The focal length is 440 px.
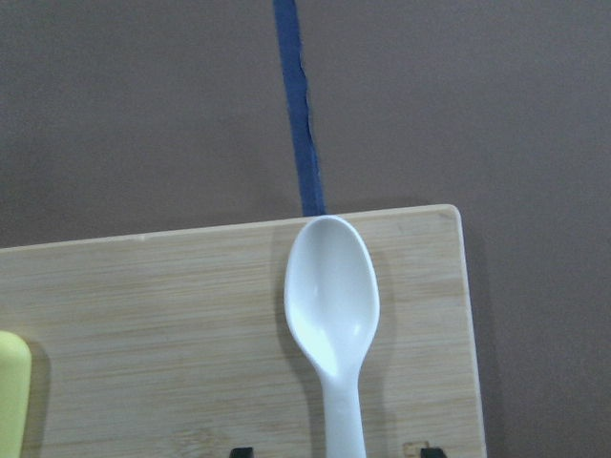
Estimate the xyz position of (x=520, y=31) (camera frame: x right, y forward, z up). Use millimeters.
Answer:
(90, 186, 84)

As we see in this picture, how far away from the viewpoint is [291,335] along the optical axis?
0.536 ft

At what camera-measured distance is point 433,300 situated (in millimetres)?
165

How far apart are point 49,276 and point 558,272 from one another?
0.654 feet

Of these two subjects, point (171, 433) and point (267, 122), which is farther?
point (267, 122)

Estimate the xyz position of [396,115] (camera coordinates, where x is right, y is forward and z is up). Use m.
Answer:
(0.037, 0.184, 0.048)

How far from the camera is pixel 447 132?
183mm

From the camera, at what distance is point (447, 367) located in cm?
16.3

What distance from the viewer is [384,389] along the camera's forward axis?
16.2 cm

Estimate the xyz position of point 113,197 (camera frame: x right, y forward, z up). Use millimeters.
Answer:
(-78, 181, 14)

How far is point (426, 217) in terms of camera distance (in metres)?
0.167

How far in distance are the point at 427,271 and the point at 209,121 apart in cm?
10.5

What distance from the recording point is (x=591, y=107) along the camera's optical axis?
0.185 metres

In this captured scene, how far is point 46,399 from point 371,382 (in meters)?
0.119

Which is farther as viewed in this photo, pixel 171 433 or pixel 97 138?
pixel 97 138

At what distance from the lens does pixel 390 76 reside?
18.4 centimetres

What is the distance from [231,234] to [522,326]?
122 millimetres

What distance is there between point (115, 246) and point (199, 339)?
0.152 ft

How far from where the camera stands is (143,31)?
0.604 ft
